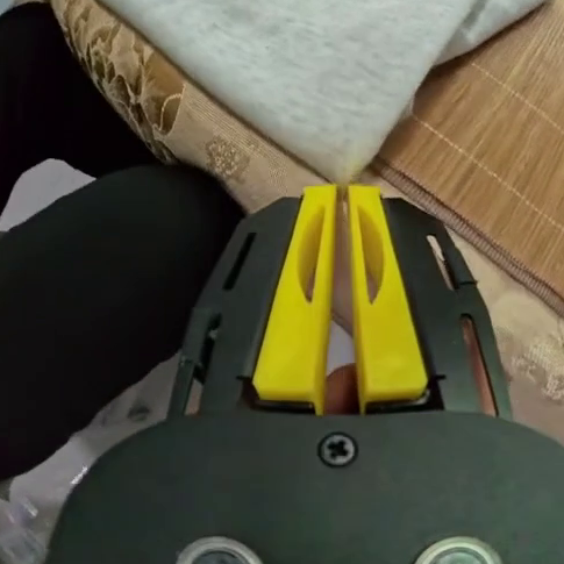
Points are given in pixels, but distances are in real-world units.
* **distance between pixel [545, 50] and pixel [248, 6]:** 0.256 m
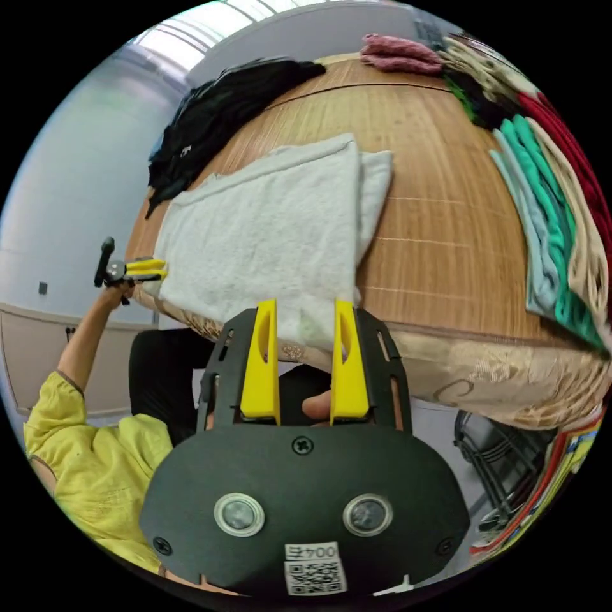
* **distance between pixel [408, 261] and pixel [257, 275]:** 0.219 m
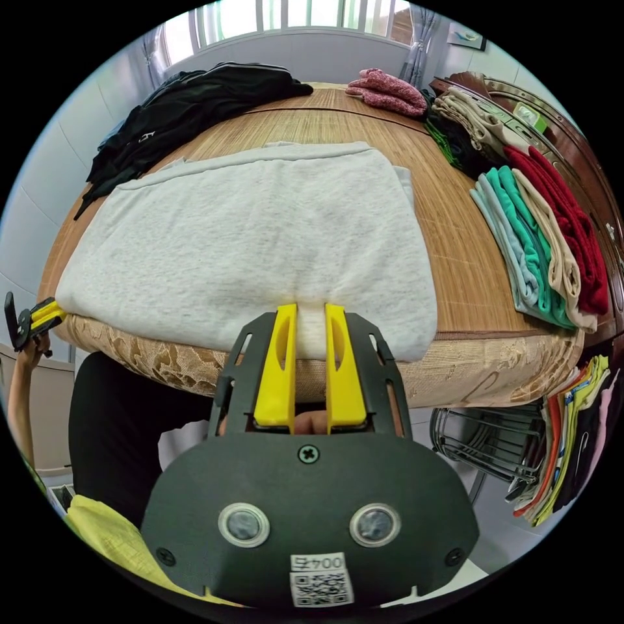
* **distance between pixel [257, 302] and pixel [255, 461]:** 0.142 m
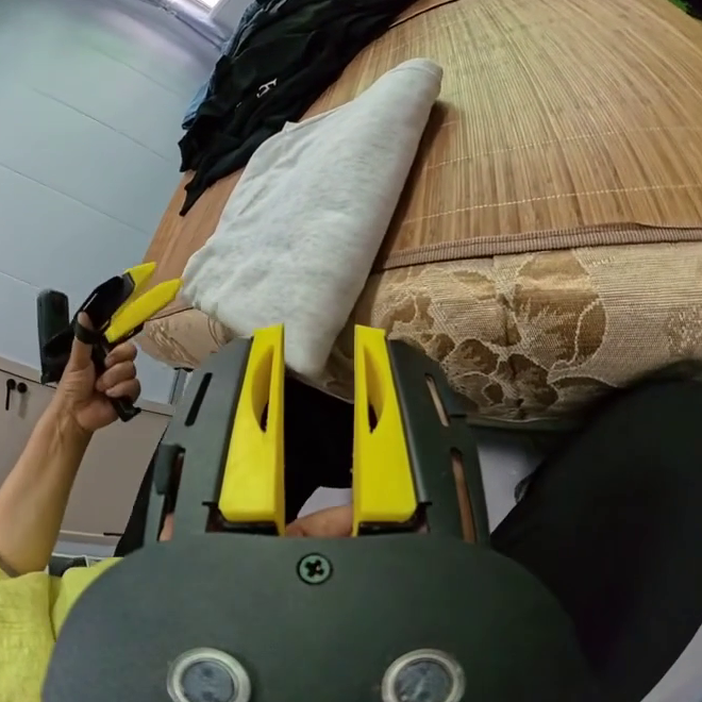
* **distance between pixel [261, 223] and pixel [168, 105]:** 2.420 m
